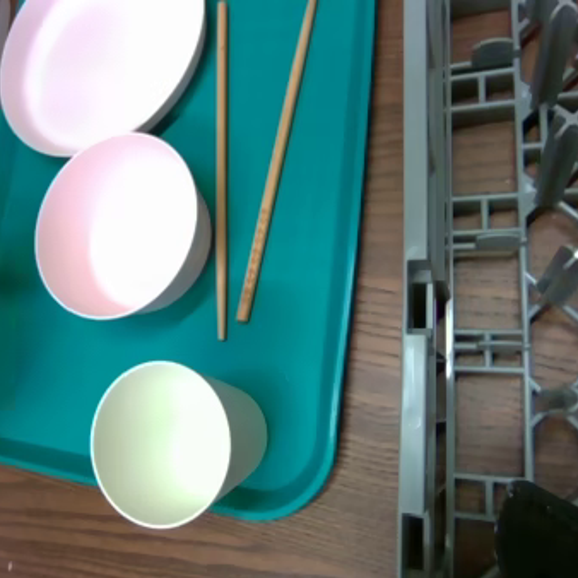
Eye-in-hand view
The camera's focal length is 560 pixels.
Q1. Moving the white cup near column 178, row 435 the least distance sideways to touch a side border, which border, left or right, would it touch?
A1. left

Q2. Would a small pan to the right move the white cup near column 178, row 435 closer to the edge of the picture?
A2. yes

